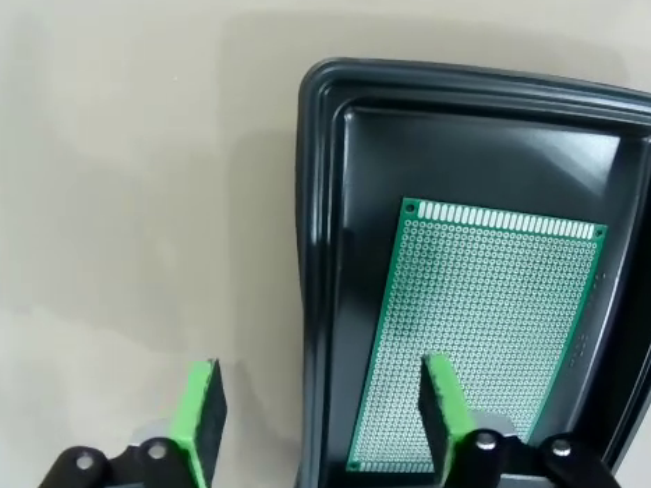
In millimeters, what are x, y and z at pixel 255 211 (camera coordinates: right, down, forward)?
(-22, -10, 159)

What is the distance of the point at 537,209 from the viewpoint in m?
0.164

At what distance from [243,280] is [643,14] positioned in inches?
6.76

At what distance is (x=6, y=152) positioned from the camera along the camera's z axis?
5.68 inches

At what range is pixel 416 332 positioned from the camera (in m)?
0.178

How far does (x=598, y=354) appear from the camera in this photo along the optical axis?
0.615 ft

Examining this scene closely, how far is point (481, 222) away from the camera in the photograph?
0.164 m

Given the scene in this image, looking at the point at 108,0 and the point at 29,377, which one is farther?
the point at 29,377

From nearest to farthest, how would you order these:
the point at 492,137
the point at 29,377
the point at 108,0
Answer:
the point at 108,0, the point at 492,137, the point at 29,377

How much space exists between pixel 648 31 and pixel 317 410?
0.576 feet

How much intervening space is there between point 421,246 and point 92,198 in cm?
11.0

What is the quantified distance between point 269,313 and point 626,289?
13.7 centimetres

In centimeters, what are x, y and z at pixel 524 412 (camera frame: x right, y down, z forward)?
(8.5, 7.3, 19.7)

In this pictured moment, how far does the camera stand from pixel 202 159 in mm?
151

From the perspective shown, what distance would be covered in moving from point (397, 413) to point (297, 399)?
40mm

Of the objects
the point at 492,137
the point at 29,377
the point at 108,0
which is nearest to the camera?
the point at 108,0

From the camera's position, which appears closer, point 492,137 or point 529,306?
point 492,137

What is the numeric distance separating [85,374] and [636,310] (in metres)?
0.214

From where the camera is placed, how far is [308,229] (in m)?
0.129

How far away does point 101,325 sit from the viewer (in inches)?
6.69

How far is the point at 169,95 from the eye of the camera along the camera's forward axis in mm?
143

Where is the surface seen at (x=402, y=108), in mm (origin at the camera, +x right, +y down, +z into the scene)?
(23, -40, 144)
